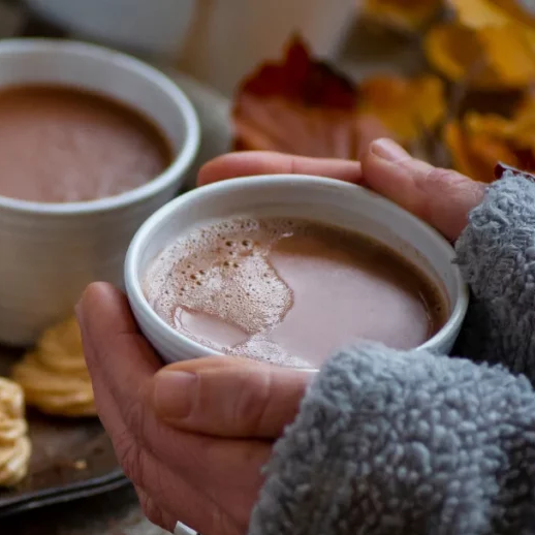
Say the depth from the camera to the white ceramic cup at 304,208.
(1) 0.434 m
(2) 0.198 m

1

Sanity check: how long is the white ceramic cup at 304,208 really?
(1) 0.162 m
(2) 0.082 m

2

